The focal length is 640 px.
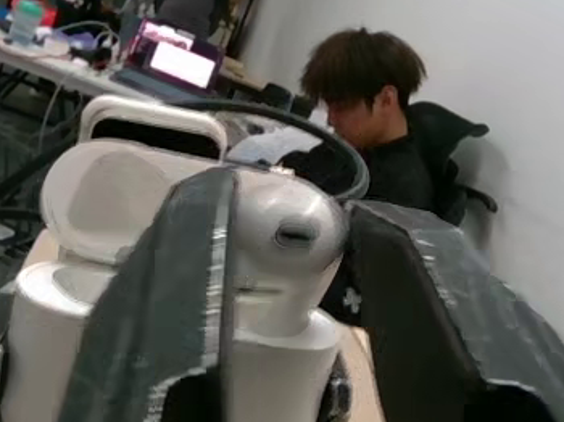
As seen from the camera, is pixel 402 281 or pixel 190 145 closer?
pixel 402 281

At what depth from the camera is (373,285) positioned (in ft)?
0.293

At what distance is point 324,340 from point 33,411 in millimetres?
87

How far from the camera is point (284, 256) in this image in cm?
10.5

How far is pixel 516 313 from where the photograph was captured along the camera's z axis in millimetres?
69

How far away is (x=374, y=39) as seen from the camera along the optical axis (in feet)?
3.962

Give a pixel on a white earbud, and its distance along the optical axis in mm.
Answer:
(287, 232), 104 mm

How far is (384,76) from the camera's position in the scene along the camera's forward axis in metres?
1.197

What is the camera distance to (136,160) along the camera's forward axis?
0.581ft

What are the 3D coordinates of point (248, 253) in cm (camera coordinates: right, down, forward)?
(-0.6, 0.7, 10.6)

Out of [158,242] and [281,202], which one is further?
[281,202]

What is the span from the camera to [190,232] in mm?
75

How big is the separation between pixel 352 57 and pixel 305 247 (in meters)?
1.144

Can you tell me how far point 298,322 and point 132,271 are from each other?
0.061 meters

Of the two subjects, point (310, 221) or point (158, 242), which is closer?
point (158, 242)

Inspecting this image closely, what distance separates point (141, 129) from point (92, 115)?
14 mm

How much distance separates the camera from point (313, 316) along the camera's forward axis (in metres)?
0.139

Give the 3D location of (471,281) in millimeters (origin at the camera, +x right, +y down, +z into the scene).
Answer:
(21, 8, 72)
